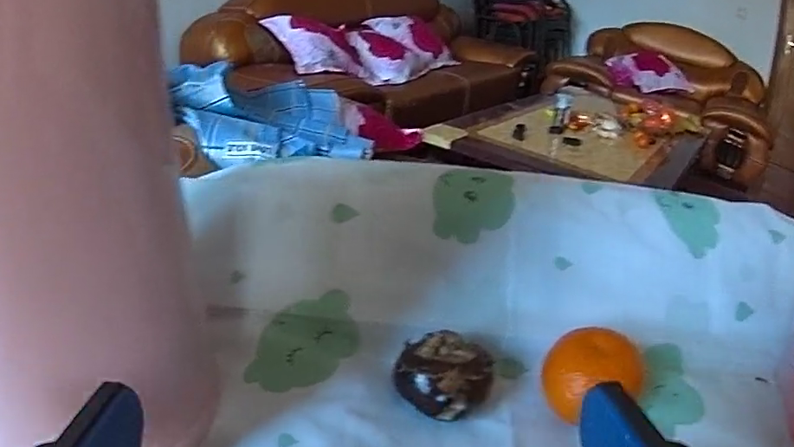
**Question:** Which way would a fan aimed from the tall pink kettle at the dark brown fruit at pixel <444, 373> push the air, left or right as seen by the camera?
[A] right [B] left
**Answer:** A

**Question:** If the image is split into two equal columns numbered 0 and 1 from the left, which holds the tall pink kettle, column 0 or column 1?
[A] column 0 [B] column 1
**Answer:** A

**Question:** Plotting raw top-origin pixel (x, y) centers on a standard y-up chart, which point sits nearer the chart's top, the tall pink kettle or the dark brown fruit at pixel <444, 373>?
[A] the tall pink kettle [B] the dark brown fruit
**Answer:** B

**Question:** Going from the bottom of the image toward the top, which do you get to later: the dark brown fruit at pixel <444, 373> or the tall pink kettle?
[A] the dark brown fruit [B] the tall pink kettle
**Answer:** B

